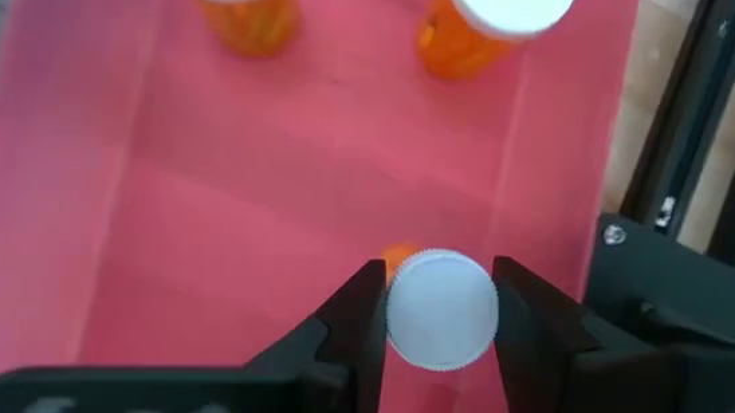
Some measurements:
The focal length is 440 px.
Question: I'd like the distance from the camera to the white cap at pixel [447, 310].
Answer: It's roughly 9.7 cm from the lens.

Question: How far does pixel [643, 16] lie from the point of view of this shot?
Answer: Depth: 22.9 cm.

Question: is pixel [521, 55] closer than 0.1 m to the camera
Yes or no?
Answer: no

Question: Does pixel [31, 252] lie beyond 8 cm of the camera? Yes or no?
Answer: yes

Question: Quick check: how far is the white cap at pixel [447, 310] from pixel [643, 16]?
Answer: Best guess: 22.6 cm.

